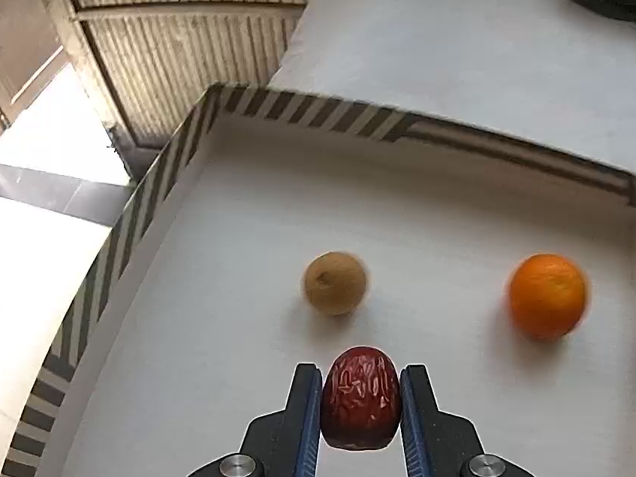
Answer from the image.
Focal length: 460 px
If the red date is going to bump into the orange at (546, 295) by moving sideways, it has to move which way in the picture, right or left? right
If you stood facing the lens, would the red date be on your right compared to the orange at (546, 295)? yes
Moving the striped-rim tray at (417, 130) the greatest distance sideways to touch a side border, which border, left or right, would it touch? left
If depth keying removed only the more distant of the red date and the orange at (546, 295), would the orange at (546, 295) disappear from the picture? yes
